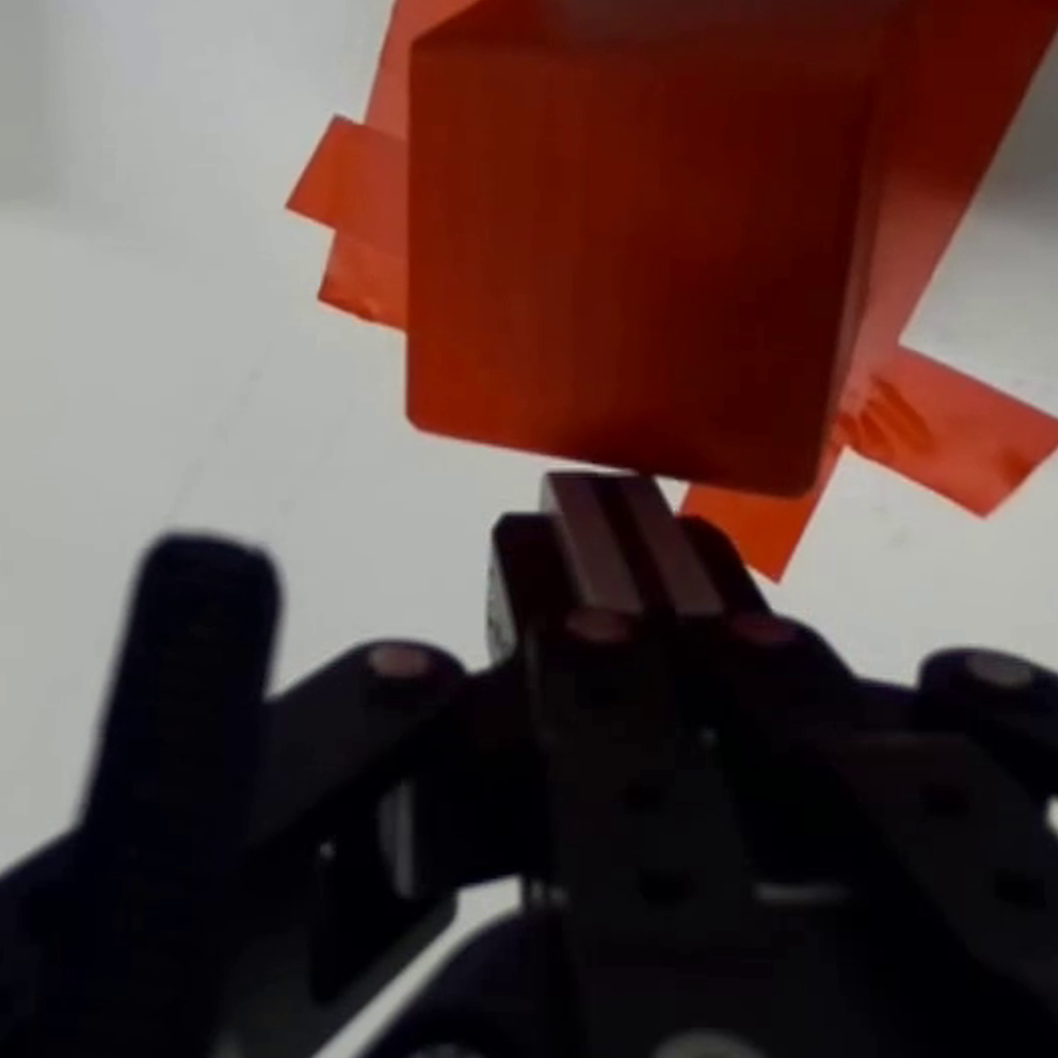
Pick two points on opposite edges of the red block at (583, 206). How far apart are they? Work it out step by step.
Real size ≈ 4.9 cm
Endpoints: (409, 184), (868, 243)
Apparent size = √((868 − 409)² + (243 − 184)²) = 463 px
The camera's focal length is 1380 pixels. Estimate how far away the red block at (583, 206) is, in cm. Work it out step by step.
Depth = focal length × real size ÷ apparent size = 1380 × 4.9 ÷ 463 = 14.6 cm
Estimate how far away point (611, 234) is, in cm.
15.0
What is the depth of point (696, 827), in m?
0.090
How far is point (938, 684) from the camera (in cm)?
11.8
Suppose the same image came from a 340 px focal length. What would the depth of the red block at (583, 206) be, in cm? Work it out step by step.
Depth = focal length × real size ÷ apparent size = 340 × 4.9 ÷ 463 = 3.6 cm
